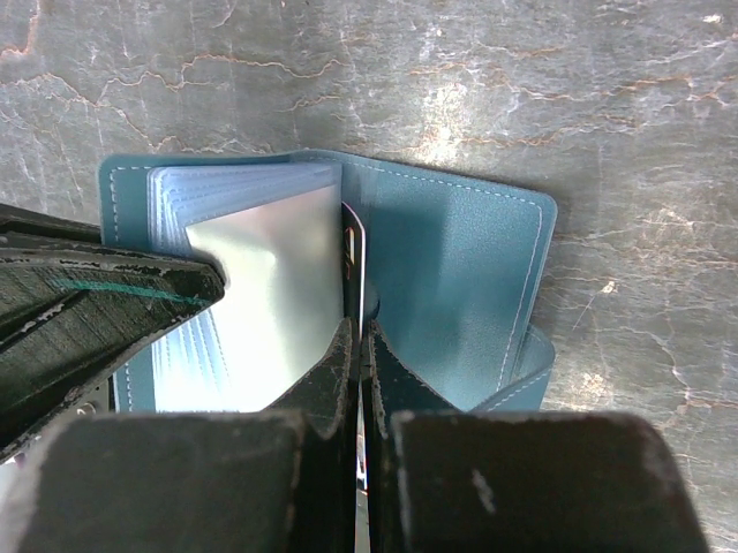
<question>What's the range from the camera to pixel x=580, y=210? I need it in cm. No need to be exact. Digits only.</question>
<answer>14</answer>
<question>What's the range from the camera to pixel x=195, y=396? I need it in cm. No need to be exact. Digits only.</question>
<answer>15</answer>
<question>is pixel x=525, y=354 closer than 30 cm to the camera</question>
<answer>yes</answer>
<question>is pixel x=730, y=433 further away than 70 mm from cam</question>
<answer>yes</answer>
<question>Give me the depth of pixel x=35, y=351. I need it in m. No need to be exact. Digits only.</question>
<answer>0.11</answer>
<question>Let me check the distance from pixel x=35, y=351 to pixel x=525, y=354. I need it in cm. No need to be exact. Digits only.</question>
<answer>14</answer>
